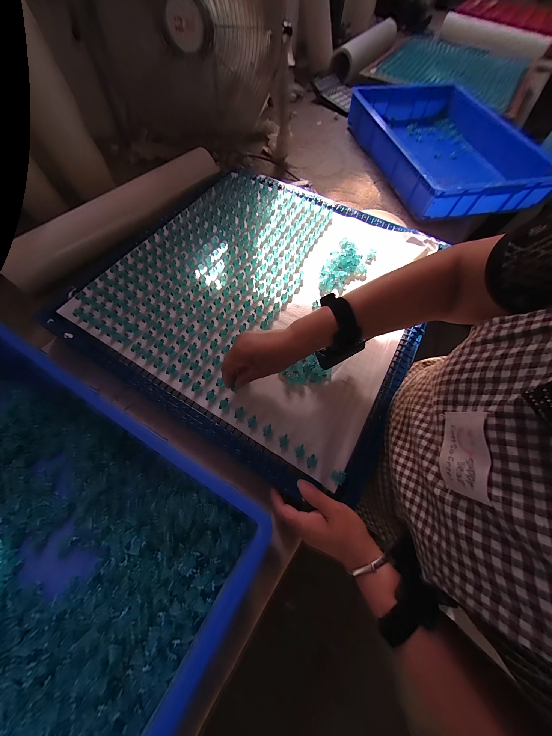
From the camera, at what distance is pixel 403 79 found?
1.060m

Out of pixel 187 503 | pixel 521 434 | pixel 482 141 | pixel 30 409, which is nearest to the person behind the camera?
pixel 521 434

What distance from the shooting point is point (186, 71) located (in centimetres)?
68.4

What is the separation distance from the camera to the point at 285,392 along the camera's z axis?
1.208 ft

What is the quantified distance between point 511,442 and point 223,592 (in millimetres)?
344

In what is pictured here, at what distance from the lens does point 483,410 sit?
0.176 metres

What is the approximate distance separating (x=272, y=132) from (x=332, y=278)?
736 mm

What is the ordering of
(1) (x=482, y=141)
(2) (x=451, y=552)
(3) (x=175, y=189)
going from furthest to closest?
(1) (x=482, y=141) > (3) (x=175, y=189) > (2) (x=451, y=552)

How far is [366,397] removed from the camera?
0.364m

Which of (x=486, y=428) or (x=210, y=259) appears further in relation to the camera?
(x=210, y=259)

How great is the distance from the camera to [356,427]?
1.122ft

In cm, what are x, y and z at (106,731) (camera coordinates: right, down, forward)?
(-17.6, 37.7, 24.2)

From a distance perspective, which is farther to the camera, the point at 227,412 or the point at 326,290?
the point at 326,290

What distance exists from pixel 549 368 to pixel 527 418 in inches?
1.39

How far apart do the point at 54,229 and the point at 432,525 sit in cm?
77.9

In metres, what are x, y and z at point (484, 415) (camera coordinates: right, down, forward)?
(0.154, 0.035, 0.172)

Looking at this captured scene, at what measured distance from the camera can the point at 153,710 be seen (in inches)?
9.72

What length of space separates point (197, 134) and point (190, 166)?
0.461 metres

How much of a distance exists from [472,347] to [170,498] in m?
0.399

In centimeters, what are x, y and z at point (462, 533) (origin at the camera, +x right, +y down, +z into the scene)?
(13.7, 12.2, 17.2)

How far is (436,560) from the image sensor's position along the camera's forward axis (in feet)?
0.634

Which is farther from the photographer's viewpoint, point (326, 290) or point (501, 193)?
point (501, 193)

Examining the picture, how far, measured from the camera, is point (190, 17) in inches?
20.08
